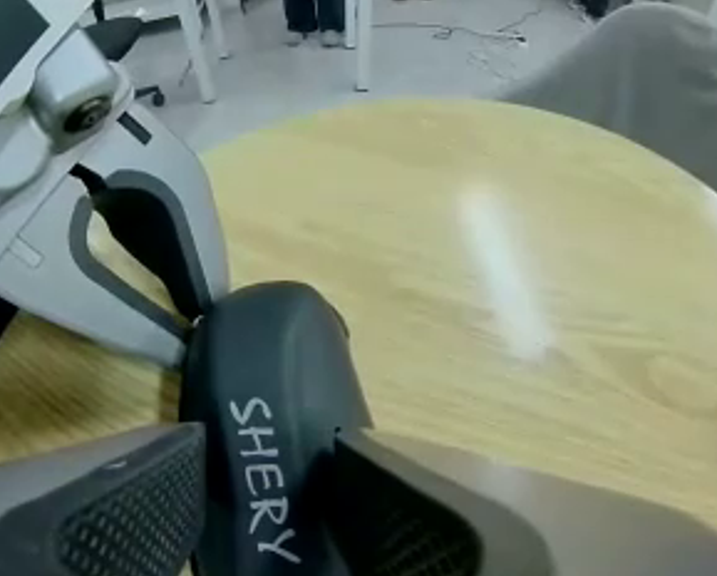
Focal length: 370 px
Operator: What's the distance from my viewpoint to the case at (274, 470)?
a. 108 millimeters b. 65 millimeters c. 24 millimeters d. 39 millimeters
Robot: a
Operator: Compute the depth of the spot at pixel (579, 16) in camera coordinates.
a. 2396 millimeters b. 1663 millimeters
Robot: a
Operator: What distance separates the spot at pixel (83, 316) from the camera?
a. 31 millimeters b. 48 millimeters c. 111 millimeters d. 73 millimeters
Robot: c
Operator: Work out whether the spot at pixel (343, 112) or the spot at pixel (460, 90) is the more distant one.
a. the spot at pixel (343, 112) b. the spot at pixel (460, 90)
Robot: b
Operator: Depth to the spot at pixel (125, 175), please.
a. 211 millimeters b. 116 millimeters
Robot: b
